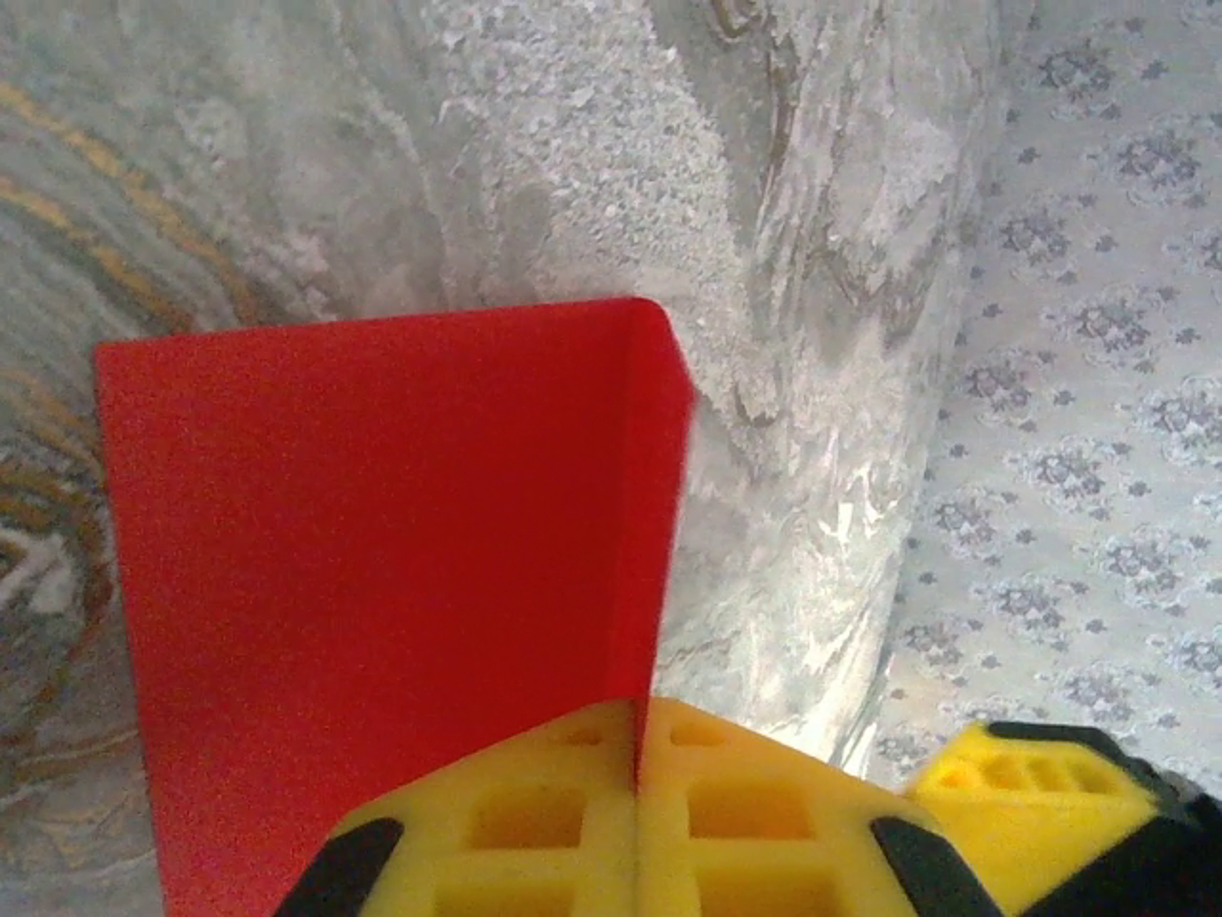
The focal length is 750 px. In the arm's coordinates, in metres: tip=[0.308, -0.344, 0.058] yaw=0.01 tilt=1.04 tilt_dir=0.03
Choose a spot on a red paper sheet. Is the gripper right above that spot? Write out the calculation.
Red paper sheet: pixel (396, 526)
Where the gripper would land: (408, 642)
Offset right in the picture ≈ 0.001 m
Offset up in the picture ≈ 0.019 m
Picture right, in the arm's axes = (cos(yaw), sin(yaw)) = (cos(0.01), sin(0.01)) = (1.000, 0.010)
Picture up, in the arm's axes = (-sin(yaw), cos(yaw)) = (-0.010, 1.000)
Move = offset right × picture right + offset up × picture up = 0.001 × (1.000, 0.010) + 0.019 × (-0.010, 1.000) = (0.001, 0.019) m
Goal = tip + move = (0.308, -0.344) + (0.001, 0.019) = (0.309, -0.325) m
Length of the move = √(0.001² + 0.019²) = 0.019 m
Lined up (within 0.02 m)? 0.019 < 0.02, so yes
